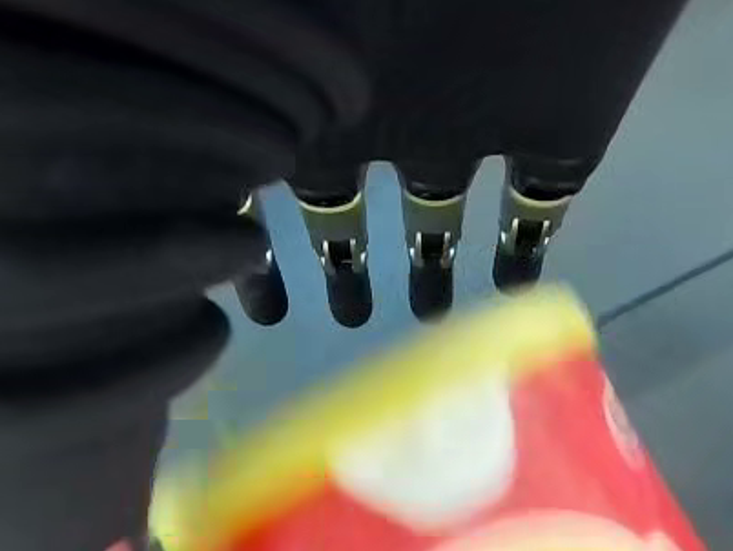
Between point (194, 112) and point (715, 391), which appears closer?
point (194, 112)

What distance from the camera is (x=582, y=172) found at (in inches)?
3.77

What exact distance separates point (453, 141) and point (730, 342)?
0.226m

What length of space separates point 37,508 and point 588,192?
25.6cm

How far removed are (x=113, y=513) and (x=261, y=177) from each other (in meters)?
0.044

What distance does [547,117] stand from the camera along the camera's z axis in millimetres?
77

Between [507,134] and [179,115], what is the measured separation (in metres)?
0.044

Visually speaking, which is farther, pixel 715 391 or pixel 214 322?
pixel 715 391

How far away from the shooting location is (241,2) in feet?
0.167

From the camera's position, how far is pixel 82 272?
5.2 cm

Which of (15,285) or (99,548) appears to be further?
(99,548)

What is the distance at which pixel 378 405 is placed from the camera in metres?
0.075

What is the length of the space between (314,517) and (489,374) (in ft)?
0.093

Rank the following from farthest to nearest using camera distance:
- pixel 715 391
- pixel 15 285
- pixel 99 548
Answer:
pixel 715 391
pixel 99 548
pixel 15 285

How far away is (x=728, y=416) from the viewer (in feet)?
0.781

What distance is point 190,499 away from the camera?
3.06 inches

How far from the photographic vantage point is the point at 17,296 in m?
0.050

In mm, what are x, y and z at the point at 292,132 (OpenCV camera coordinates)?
(-8, -15, 65)

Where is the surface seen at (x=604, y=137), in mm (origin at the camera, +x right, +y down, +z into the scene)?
(35, -20, 86)

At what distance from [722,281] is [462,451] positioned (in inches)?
9.29

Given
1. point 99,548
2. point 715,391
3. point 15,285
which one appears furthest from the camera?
point 715,391

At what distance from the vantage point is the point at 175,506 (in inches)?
3.24

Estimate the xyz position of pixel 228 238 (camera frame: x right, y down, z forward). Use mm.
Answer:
(-15, -4, 65)
